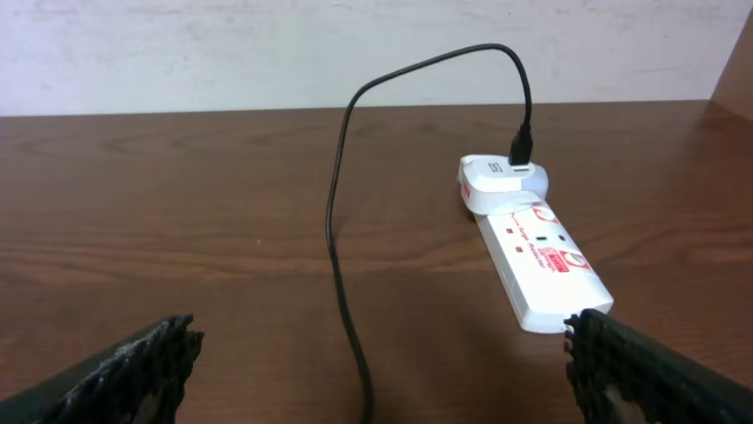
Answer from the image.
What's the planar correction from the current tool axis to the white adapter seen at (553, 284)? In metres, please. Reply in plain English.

The alignment correction needed for the white adapter seen at (553, 284) in the gripper's frame is 0.122m to the right and 0.082m down.

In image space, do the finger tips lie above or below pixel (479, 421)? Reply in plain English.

The finger tips appear above pixel (479, 421) in the picture.

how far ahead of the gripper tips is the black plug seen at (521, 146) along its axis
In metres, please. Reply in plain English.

Along where the gripper points, the separation between its tips and the black plug seen at (521, 146) is 0.241m.

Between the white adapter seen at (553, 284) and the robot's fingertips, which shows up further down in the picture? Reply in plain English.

In the picture, the robot's fingertips appear further down.

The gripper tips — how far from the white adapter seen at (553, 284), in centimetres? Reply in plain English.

Right now, the white adapter seen at (553, 284) is 20.6cm from the gripper tips.

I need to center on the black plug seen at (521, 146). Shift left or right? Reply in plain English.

For alignment with the black plug seen at (521, 146), the direction of travel is right.

